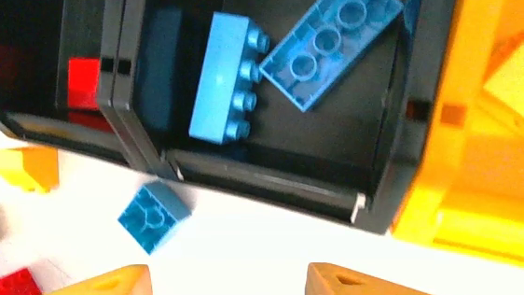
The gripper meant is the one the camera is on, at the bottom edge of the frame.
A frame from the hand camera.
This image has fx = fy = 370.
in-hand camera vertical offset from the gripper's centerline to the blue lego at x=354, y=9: Up by 54 mm.
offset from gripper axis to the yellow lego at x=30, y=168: Left by 134 mm; down by 53 mm.
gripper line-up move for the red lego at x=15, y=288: Left by 159 mm; down by 147 mm.
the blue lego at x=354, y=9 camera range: 172 mm.
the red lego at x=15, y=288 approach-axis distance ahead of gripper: 132 mm.
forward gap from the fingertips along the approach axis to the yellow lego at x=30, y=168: 151 mm.
